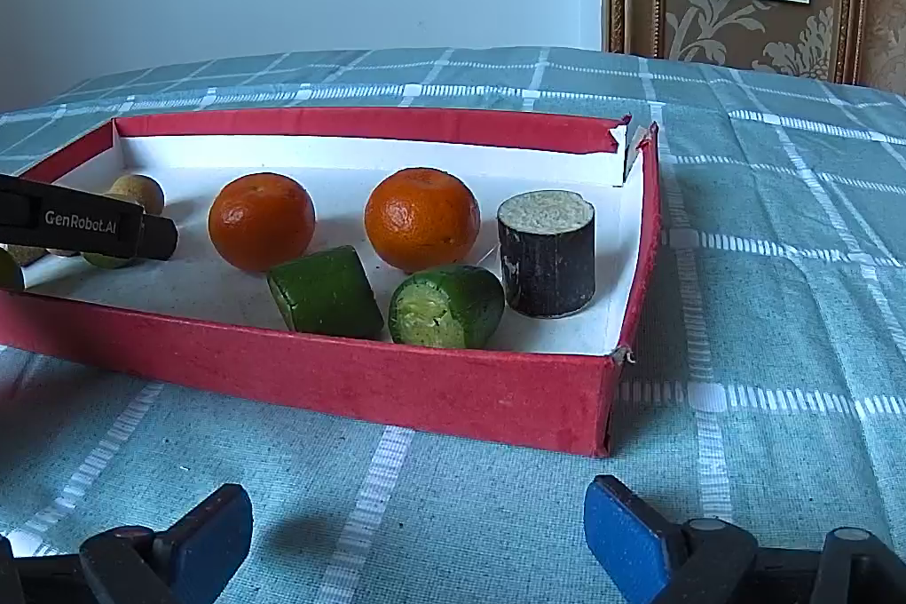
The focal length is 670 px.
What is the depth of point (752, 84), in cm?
50.2
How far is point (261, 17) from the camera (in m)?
0.818
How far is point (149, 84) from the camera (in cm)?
62.6
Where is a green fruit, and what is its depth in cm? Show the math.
Pixel: (448, 307)
Opposite edges: (389, 306), (504, 306)
Span in the image = 504 − 389 = 115 px
Physical span ≈ 3.5 cm
Distance = focal length × physical span ÷ span in the image = 670 × 3.5 ÷ 115 = 20.4 cm
